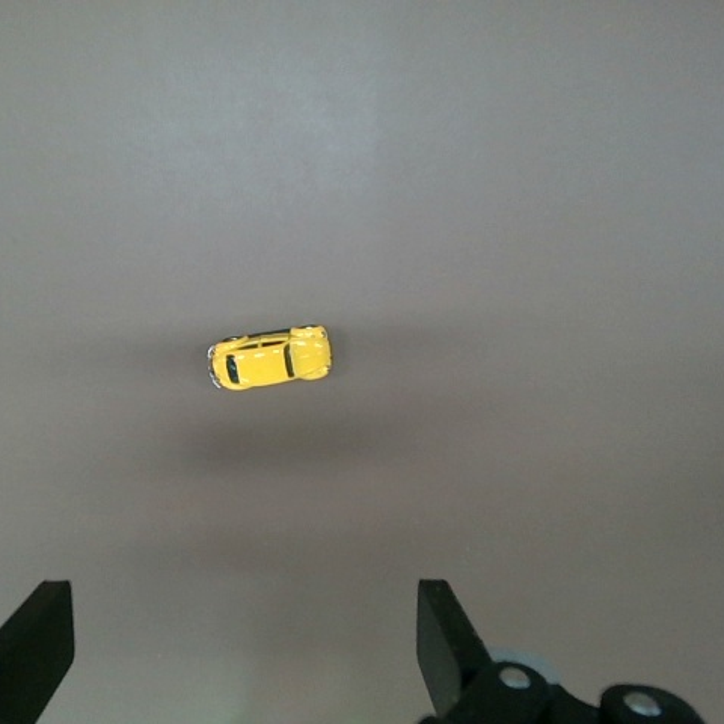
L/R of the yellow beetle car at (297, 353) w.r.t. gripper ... Right.
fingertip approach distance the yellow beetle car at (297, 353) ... 35 centimeters.
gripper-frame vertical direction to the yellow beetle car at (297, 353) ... Up.
